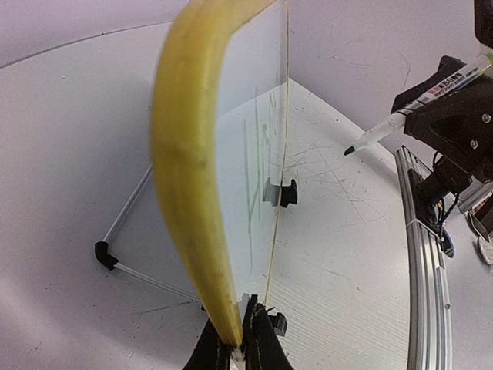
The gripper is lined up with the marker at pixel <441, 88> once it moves 0.123 m right and 0.086 m up.
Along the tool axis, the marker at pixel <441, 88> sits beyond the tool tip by 0.072 m.
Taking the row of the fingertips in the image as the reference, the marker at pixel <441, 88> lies above it.
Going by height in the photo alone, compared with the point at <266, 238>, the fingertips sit lower.
